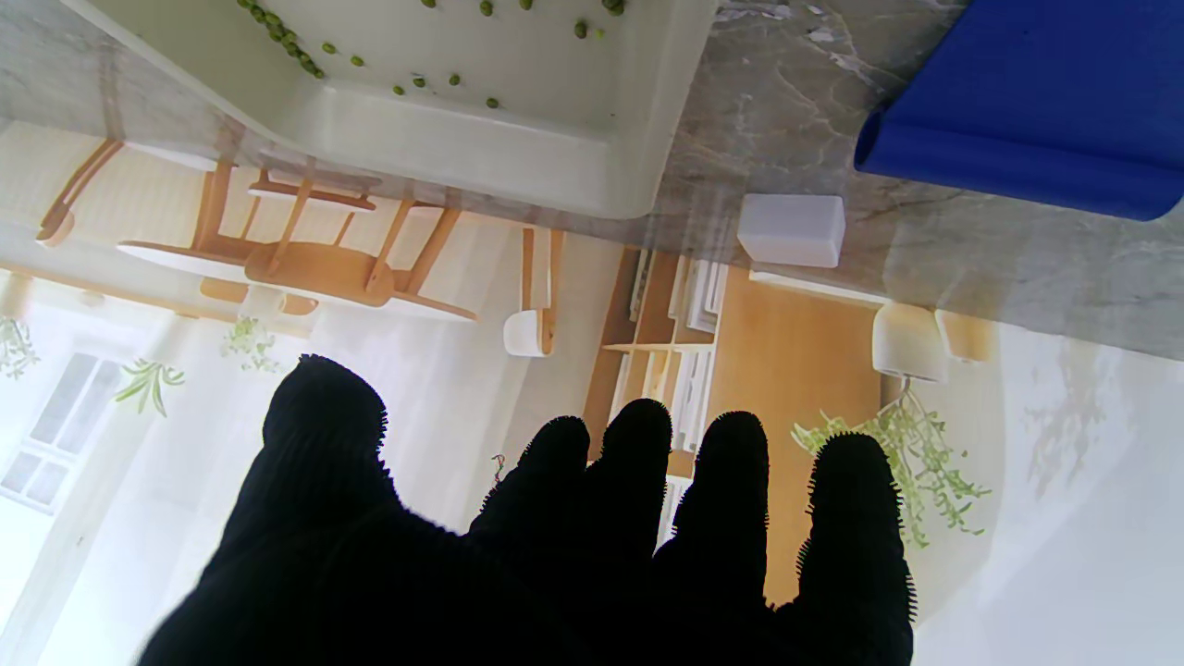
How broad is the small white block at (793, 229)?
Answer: The small white block at (793, 229): about 6.3 cm.
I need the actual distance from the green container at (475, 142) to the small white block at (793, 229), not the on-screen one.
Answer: About 19.8 cm.
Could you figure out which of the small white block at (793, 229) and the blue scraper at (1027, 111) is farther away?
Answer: I think the small white block.
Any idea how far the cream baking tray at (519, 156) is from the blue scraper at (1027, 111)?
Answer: Estimated: 22.6 cm.
